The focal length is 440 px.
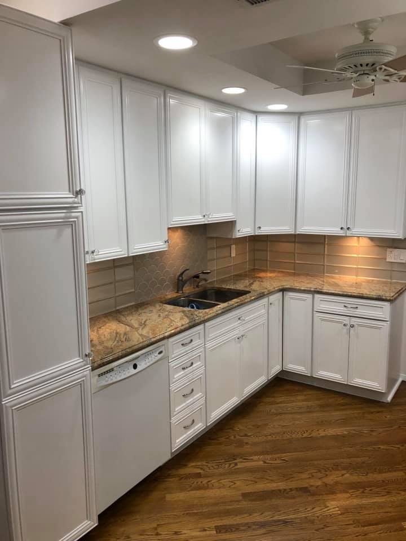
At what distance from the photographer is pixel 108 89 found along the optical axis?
2391 millimetres

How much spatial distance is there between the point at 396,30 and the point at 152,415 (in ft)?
8.45

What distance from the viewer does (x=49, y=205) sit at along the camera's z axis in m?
1.78

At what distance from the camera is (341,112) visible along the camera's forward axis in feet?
11.9

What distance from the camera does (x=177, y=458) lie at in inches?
114

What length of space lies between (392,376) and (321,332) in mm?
691

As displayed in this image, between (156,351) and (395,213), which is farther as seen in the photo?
(395,213)

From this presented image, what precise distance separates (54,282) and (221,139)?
201cm

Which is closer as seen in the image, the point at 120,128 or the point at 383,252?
the point at 120,128

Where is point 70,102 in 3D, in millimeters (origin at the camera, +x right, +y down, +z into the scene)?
(-547, -696, 1824)

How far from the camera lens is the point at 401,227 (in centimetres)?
349

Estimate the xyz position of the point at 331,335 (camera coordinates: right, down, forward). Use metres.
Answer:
(1.07, 0.54, 3.69)

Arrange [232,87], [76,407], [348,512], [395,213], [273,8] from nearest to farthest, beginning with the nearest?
1. [273,8]
2. [76,407]
3. [348,512]
4. [232,87]
5. [395,213]

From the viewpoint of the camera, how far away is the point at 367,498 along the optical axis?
2.52 metres

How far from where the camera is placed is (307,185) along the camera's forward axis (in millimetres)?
3861

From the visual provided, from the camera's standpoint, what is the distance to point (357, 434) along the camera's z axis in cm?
316

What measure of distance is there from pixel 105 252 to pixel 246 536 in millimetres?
1664

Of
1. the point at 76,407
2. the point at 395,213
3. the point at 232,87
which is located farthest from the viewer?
the point at 395,213

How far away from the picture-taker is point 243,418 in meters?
3.37

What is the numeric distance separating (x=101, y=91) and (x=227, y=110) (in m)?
1.31

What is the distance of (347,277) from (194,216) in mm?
1723

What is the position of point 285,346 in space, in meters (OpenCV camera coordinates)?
(0.73, 0.68, 3.94)

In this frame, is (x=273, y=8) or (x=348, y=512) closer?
(x=273, y=8)
